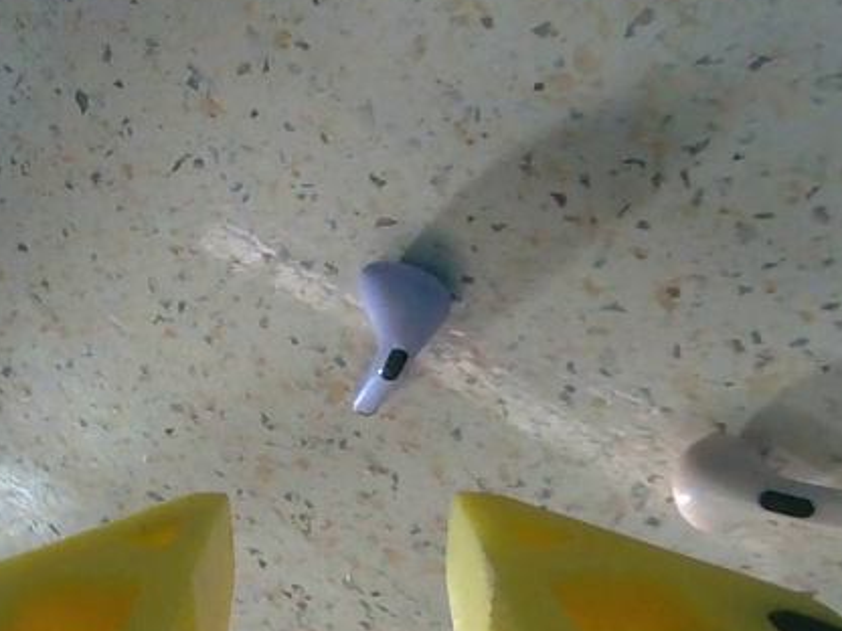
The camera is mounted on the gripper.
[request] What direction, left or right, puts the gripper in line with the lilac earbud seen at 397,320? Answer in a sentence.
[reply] Aligning the TCP with the lilac earbud seen at 397,320 requires a shift to the right.
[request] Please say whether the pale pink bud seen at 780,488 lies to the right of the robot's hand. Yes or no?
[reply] Yes.
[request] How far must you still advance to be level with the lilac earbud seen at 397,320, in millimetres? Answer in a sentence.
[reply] The remaining forward travel before the fingers are even with the lilac earbud seen at 397,320 is 44 mm.
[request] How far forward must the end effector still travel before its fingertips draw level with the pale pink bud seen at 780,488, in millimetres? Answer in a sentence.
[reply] For the fingertips to be even with the pale pink bud seen at 780,488, the arm must advance 20 mm.
